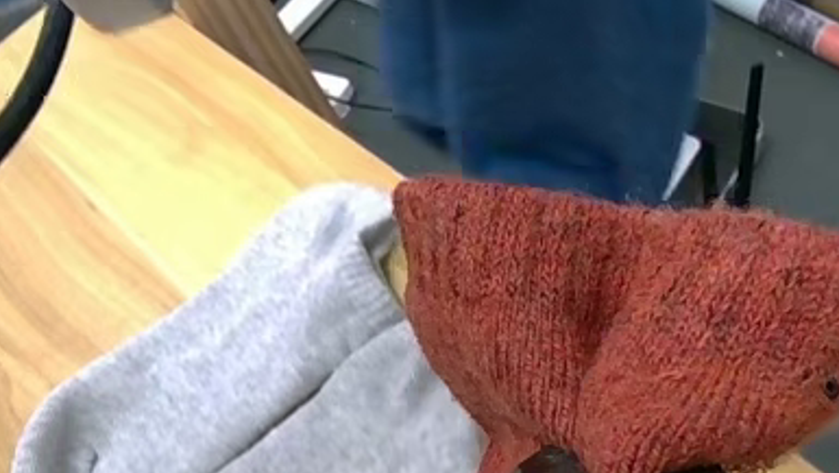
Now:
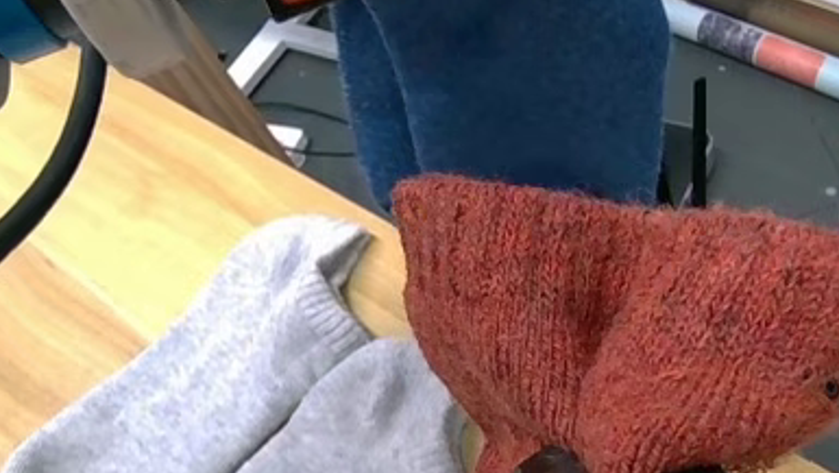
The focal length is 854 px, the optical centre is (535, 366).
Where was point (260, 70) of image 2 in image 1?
[311, 16]
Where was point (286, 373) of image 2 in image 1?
[320, 343]
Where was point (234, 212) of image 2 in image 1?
[279, 172]
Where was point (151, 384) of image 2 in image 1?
[185, 340]
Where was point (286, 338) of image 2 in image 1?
[323, 307]
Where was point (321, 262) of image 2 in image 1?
[363, 233]
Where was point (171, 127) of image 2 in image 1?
[222, 78]
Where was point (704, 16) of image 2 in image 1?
out of view
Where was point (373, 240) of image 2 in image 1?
hidden
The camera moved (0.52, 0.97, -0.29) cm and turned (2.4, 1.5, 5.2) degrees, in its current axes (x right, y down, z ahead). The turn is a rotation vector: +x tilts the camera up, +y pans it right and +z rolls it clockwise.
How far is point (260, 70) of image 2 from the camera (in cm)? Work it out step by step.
Match in image 1: (311, 16)
Lens distortion: small
With the camera's turn undone = (311, 16) rotated by (-2.4, -1.5, -5.2) degrees = (262, 77)
Shift in y = 77 - 70 = 7 px, too small to triangulate
Depth ~ 141.8 cm
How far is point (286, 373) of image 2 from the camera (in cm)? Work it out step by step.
Match in image 1: (320, 343)
Lens distortion: small
With the camera's turn undone = (320, 343) rotated by (-2.4, -1.5, -5.2) degrees = (296, 399)
Shift in y = 399 - 373 = 26 px
Pixels from centre = 399 - 366 = 33 px
Depth = (focal length * move down - pixels from centre * move ahead) / shift = (854 * 0.97 - 33 * (-0.29)) / 26 = (828.38 - (-9.57)) / 26 = 837.95 / 26 = 32.2 cm
